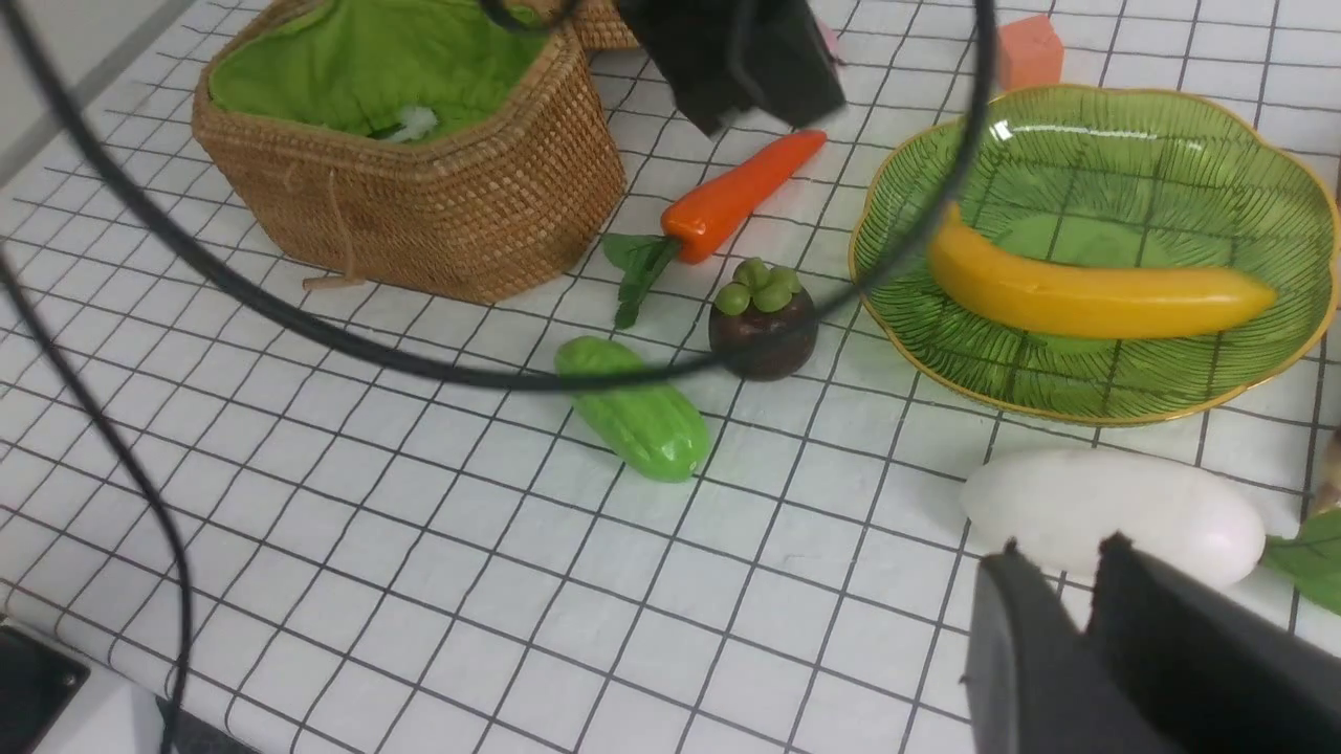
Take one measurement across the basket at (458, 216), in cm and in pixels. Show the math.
Actual span ~ 28.2 cm
Opposite edges: (191, 126), (623, 177)
Span in pixels = sqrt((623 - 191)**2 + (177 - 126)**2) = 435 px
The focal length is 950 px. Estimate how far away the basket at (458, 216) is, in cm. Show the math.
Depth = focal length * actual span / span in pixels = 950 * 28.2 / 435 = 61.6 cm
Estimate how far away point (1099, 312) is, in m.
0.495
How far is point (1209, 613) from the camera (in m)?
0.094
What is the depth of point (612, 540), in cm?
51.9
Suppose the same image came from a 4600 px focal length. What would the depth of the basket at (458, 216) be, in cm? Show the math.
Depth = focal length * actual span / span in pixels = 4600 * 28.2 / 435 = 298.2 cm
